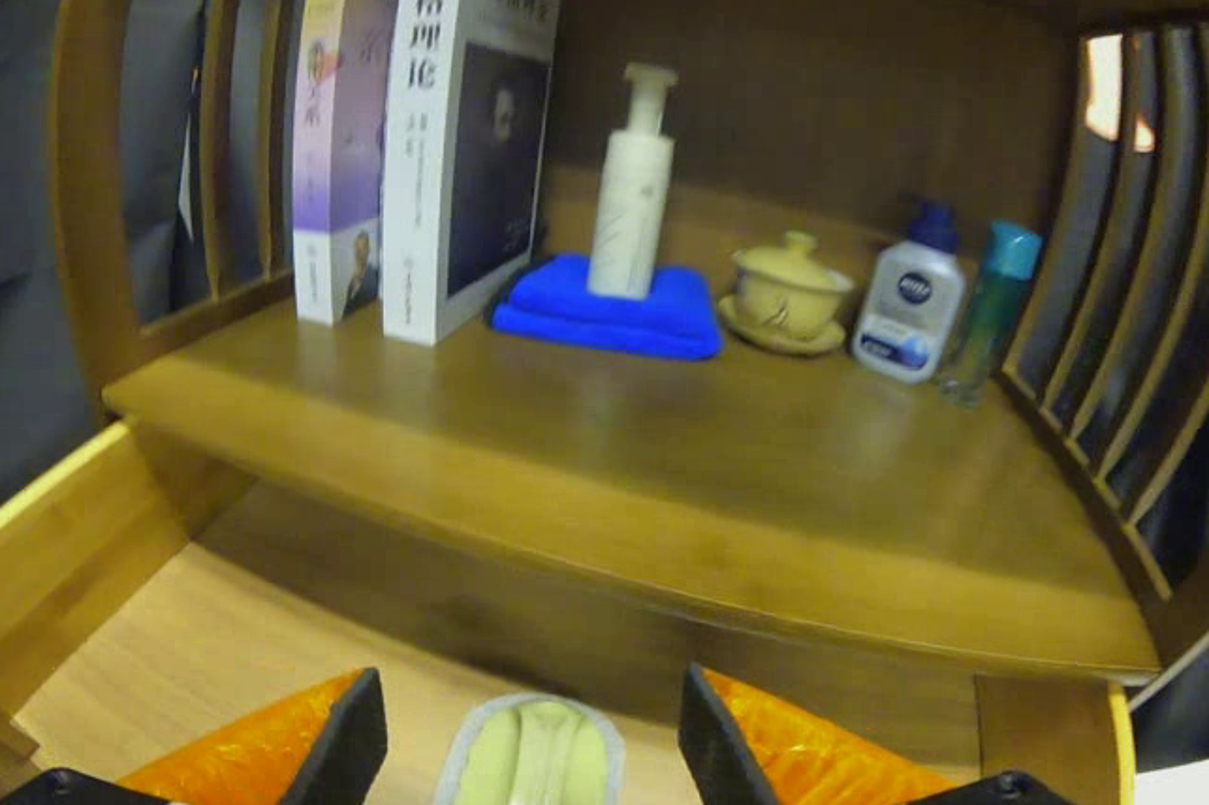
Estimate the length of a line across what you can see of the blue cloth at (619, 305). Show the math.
Real size ~ 12.2 cm
Edge pixels: (509, 293), (714, 317)
Size in pixels = sqrt((714 - 509)**2 + (317 - 293)**2) = 206 px
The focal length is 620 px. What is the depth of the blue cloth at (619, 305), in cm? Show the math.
Depth = focal length * real size / size in pixels = 620 * 12.2 / 206 = 36.7 cm
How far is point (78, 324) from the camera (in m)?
0.236
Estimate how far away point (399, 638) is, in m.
0.292
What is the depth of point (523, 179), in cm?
37.4
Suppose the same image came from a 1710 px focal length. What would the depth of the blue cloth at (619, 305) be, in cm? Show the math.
Depth = focal length * real size / size in pixels = 1710 * 12.2 / 206 = 101.3 cm
